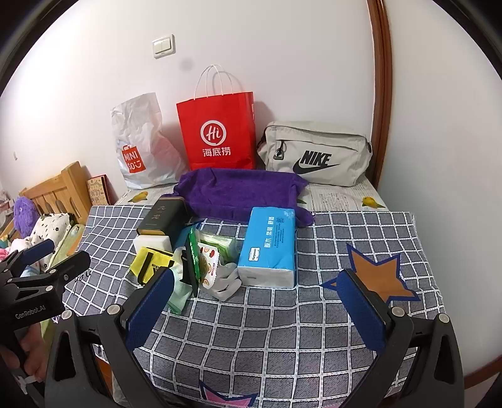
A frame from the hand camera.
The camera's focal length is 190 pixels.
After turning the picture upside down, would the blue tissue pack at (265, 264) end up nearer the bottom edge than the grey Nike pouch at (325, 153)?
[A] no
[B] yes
A
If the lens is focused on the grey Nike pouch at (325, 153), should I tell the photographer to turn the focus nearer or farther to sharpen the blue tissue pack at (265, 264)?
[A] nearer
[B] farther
A
